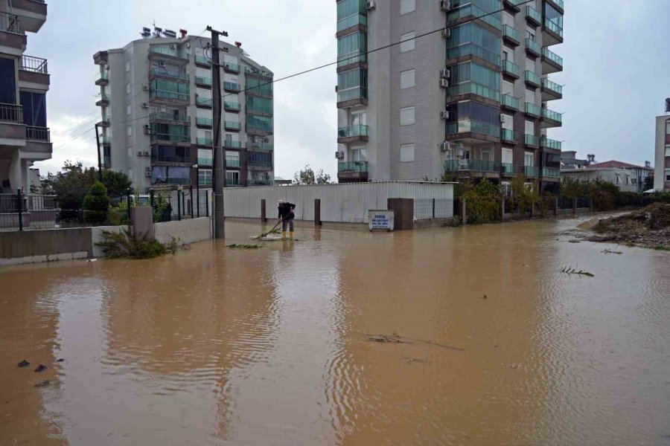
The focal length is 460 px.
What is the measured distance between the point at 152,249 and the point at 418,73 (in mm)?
28513

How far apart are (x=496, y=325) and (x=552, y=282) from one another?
384 cm

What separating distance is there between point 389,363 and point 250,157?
2414 inches

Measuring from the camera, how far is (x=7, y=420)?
3.65 metres

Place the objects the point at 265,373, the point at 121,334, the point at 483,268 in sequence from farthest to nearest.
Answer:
the point at 483,268, the point at 121,334, the point at 265,373

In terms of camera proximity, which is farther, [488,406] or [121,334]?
[121,334]

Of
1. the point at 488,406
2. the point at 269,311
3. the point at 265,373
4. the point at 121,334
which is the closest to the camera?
the point at 488,406

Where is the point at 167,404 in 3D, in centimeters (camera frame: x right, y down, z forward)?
(-141, 154, 391)

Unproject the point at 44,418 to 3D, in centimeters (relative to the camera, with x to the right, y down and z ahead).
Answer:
(-233, 156, 370)

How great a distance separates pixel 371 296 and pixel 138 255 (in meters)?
8.08

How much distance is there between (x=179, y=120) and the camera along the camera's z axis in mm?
56500

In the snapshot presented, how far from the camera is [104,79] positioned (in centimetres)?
5969

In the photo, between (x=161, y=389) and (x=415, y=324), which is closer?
(x=161, y=389)

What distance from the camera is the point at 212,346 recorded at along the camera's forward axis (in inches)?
214

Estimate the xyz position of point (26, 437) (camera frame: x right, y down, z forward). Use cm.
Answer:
(-227, 158, 339)

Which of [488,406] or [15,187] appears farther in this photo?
[15,187]

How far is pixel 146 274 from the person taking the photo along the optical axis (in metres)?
10.6

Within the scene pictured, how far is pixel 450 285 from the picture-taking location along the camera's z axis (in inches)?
359

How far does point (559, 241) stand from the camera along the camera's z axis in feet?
59.4

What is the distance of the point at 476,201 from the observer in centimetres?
2862

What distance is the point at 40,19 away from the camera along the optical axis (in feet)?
70.7

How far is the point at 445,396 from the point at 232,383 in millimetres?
1959

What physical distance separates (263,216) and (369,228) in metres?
11.0
